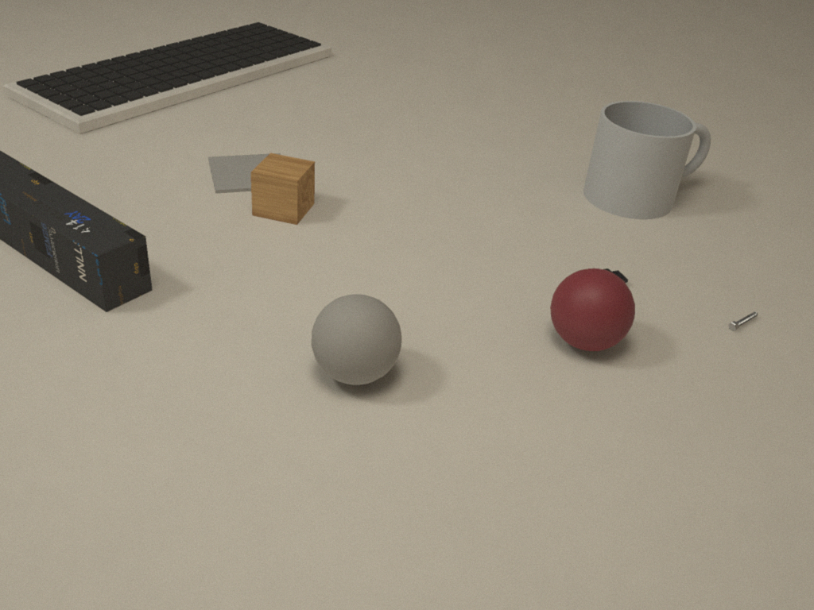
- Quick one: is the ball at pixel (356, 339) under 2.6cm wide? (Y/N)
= N.
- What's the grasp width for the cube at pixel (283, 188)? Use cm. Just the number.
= 6
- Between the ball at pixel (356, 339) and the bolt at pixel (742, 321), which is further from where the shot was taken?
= bolt
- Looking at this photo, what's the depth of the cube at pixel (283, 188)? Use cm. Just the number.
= 66
